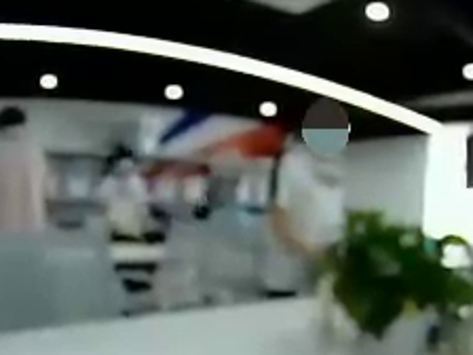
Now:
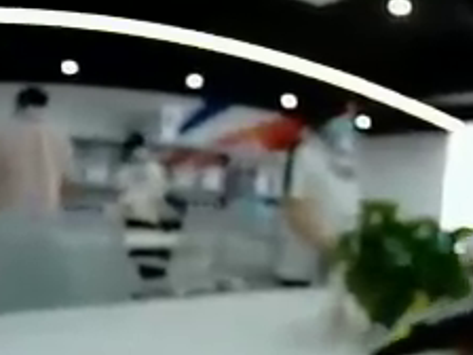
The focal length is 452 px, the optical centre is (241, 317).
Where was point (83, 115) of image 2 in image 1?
[64, 129]
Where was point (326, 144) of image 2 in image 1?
[308, 151]
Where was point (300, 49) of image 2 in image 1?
[279, 57]
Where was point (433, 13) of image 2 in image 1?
[411, 17]
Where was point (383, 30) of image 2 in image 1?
[361, 36]
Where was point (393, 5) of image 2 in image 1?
[371, 10]
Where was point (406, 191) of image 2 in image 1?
[388, 196]
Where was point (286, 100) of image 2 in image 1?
[265, 108]
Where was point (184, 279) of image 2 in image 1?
[170, 293]
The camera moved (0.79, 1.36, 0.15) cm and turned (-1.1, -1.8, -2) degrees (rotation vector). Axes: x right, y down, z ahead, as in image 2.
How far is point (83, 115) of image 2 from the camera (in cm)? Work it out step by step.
In image 1: (64, 129)
Lens distortion: too large to triangulate
Depth ~ 465.7 cm
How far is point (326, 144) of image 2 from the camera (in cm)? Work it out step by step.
In image 1: (308, 151)
Lens distortion: too large to triangulate
Depth ~ 168.8 cm
